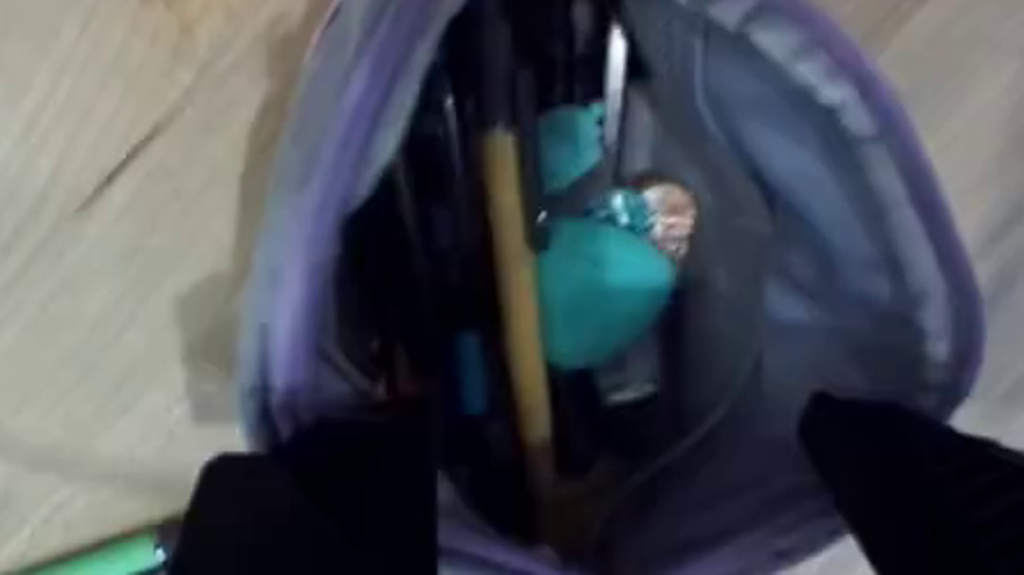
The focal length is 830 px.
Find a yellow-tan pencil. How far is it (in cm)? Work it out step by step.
Pixel: (514, 303)
Edges: (498, 127), (540, 484)
Apparent size = √((540 − 498)² + (484 − 127)²) = 359 px
Actual size ≈ 9.6 cm
Distance from the camera = focal length × actual size / apparent size = 830 × 9.6 / 359 = 22.2 cm
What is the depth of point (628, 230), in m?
0.220
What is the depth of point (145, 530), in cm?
25.5
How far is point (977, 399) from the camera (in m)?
0.318
